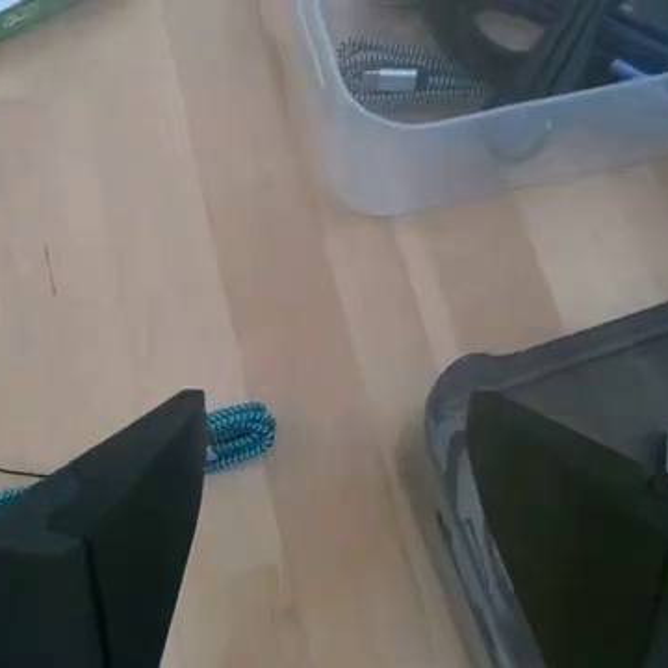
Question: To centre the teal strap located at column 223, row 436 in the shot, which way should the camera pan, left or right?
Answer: Left

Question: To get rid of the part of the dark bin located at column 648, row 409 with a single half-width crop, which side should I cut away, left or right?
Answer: Right

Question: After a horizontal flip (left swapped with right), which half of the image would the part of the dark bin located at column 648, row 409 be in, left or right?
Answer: Left

